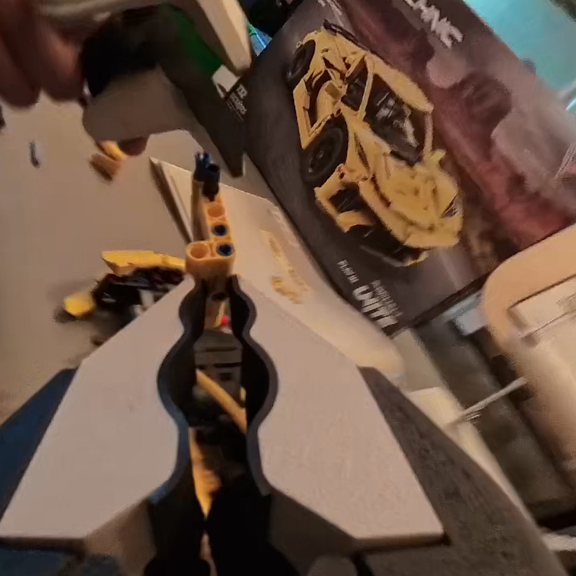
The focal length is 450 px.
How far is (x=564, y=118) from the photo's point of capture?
1.503ft

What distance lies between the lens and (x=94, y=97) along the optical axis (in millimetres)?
201

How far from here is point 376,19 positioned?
0.533 metres

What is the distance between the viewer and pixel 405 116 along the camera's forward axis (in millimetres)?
517

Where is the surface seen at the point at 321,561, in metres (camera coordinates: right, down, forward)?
(0.004, 0.037, 0.058)

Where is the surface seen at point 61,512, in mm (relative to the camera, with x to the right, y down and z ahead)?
(-34, 34, 59)

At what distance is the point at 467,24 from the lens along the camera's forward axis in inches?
19.49

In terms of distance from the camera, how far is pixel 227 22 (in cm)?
14.4

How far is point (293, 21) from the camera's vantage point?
577 mm

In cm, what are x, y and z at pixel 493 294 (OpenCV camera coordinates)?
(18.0, 1.1, 44.1)

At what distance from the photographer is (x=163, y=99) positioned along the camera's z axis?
19.9 centimetres

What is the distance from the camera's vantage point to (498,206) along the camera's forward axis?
1.566ft
